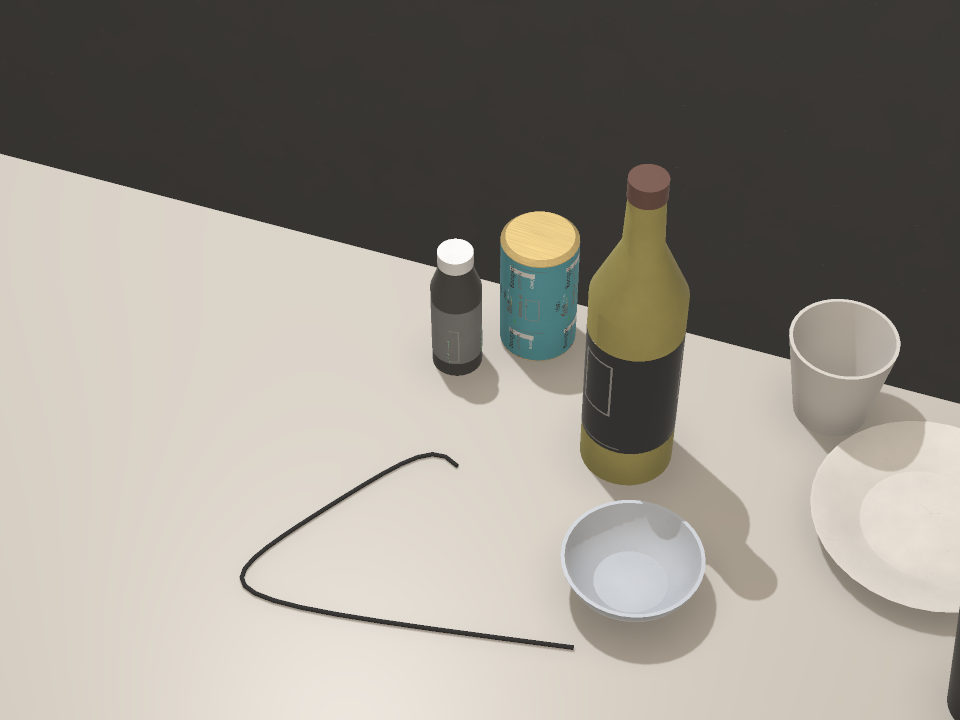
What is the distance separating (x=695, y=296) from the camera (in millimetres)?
2084

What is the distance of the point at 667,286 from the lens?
134.6 cm

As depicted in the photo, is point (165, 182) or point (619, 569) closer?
point (619, 569)

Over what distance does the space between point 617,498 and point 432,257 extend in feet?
2.53

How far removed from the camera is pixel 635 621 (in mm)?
1373

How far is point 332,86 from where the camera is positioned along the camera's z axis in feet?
6.73

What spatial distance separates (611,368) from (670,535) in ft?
0.47

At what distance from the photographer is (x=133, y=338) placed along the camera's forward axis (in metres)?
1.60

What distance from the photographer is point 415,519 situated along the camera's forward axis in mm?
1468

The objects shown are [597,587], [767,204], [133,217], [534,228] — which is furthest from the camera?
[767,204]

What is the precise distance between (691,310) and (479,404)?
0.61 meters

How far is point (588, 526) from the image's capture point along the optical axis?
1.43m

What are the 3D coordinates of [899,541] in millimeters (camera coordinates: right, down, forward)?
(331, 143, 1446)

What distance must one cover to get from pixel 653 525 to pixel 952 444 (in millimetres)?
265

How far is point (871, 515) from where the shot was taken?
1.46 meters

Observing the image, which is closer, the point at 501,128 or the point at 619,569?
the point at 619,569

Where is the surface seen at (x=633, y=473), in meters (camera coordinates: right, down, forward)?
(0.124, 0.092, 1.479)
